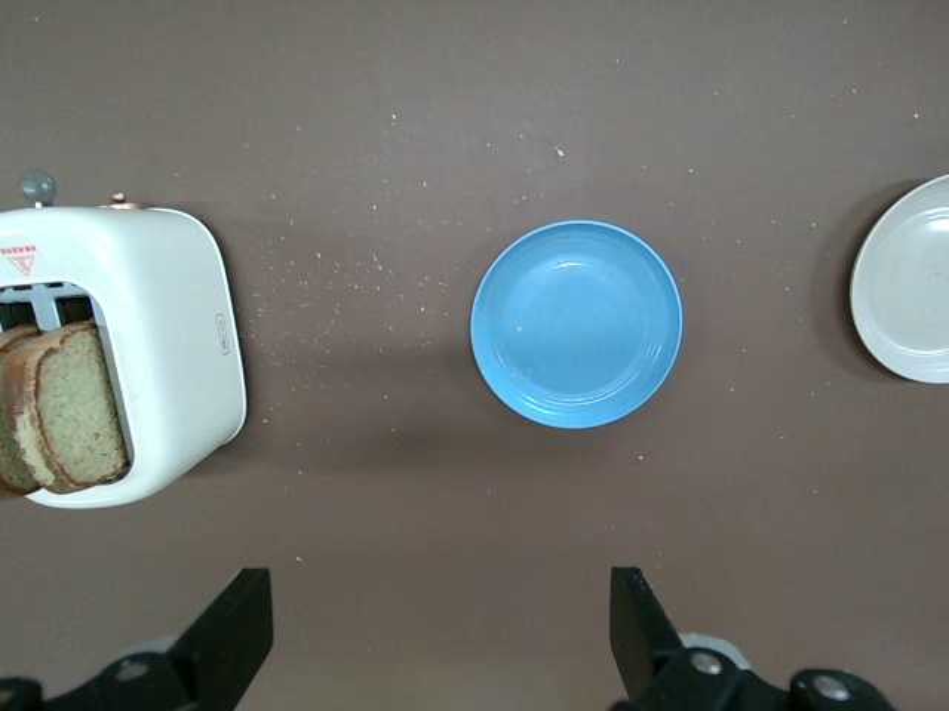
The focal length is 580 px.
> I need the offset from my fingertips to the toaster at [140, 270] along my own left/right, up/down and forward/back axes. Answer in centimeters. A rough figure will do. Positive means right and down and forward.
[-24, -11, +26]
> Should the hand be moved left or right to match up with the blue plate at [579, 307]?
right
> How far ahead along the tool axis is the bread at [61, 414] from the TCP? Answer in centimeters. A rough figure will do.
21
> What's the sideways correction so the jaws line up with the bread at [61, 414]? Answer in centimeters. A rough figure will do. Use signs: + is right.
-26
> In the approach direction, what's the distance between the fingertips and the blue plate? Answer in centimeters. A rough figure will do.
39
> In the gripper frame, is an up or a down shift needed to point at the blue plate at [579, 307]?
up
